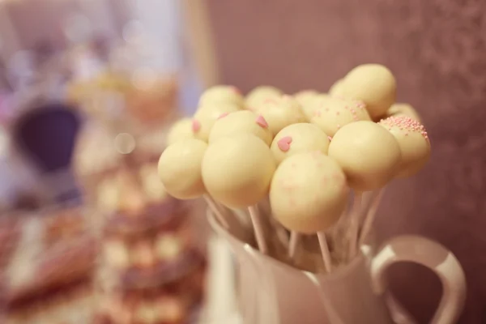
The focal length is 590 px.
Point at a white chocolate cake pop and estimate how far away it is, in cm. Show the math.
Location: (309, 192)
Endpoints: (295, 231), (322, 153)
Apparent size = sqrt((322 - 295)**2 + (231 - 153)**2) = 83 px
True size ~ 4.2 cm
Depth = focal length * true size / apparent size = 590 * 4.2 / 83 = 29.9 cm
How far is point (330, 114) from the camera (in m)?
0.34
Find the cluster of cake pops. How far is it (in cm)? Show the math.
Location: (297, 154)
Endpoints: (159, 168), (428, 144)
Apparent size = sqrt((428 - 159)**2 + (168 - 144)**2) = 270 px
True size ~ 14.9 cm
Depth = focal length * true size / apparent size = 590 * 14.9 / 270 = 32.6 cm
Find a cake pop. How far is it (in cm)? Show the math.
Location: (364, 164)
Endpoints: (352, 257), (368, 122)
Apparent size = sqrt((368 - 352)**2 + (257 - 122)**2) = 136 px
True size ~ 7.1 cm
Depth = focal length * true size / apparent size = 590 * 7.1 / 136 = 30.8 cm
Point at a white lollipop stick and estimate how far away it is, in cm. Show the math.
Location: (355, 223)
Endpoints: (351, 257), (357, 191)
Apparent size = sqrt((357 - 351)**2 + (257 - 191)**2) = 66 px
True size ~ 3.9 cm
Depth = focal length * true size / apparent size = 590 * 3.9 / 66 = 34.9 cm
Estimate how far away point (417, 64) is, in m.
0.42
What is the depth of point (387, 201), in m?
0.50
